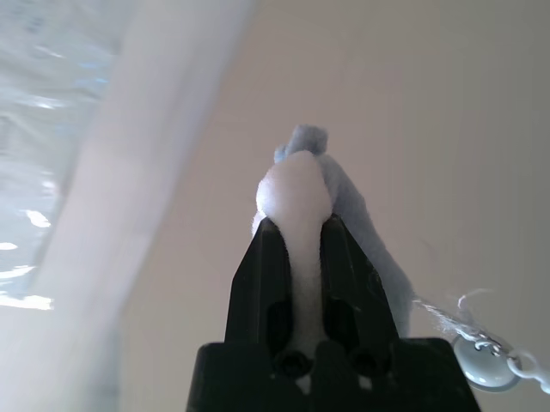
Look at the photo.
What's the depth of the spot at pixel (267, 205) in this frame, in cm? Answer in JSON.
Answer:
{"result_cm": 12.4}
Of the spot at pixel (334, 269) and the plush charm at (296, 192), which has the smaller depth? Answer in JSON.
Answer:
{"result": "spot at pixel (334, 269)"}
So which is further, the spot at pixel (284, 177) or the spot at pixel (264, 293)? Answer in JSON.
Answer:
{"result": "spot at pixel (284, 177)"}
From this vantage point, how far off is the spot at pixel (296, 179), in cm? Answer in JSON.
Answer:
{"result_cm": 12.6}
